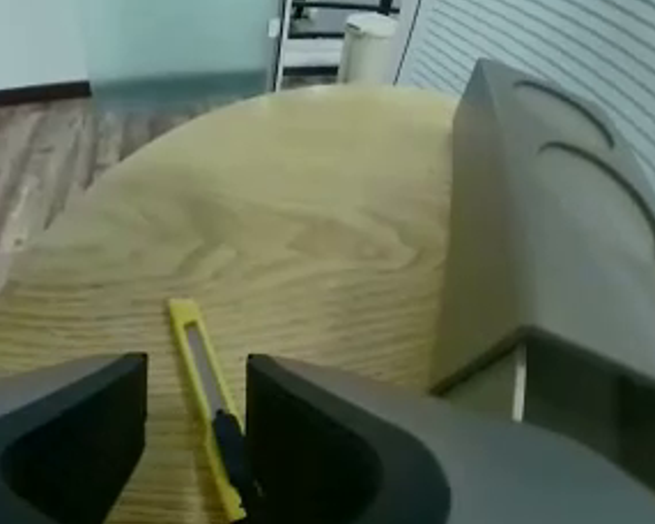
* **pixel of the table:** (x=242, y=226)
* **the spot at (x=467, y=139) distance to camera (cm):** 24.1
